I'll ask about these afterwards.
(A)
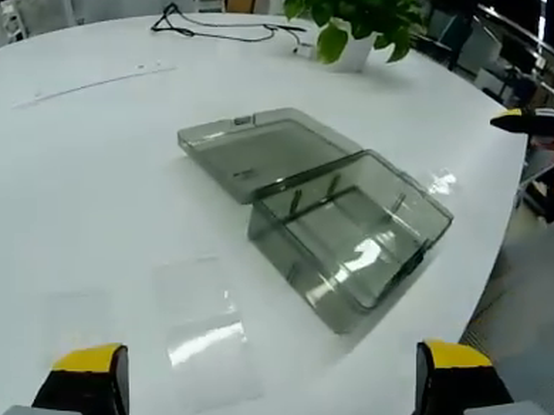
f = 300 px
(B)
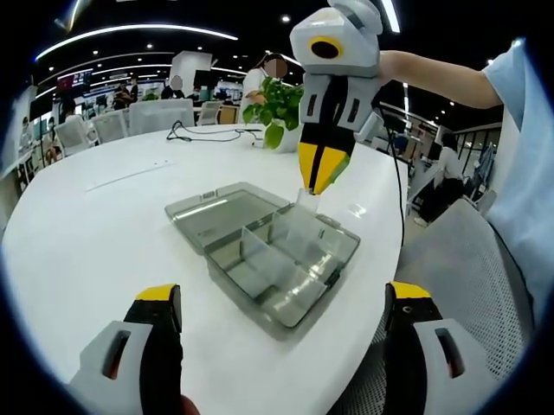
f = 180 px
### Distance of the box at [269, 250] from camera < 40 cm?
Yes.

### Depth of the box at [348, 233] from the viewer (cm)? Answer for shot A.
About 27.2 cm from the camera.

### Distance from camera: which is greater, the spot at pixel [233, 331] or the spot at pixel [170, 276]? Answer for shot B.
The spot at pixel [170, 276].

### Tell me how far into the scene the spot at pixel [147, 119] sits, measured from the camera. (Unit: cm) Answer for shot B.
It's roughly 76.0 cm from the lens.

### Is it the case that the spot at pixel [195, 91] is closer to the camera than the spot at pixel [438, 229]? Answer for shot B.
No.

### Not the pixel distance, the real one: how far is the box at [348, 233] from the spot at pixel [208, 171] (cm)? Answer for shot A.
roughly 13.9 cm

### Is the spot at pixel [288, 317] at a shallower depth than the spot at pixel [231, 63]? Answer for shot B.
Yes.

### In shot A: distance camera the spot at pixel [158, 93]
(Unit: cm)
Roughly 39.7 cm.

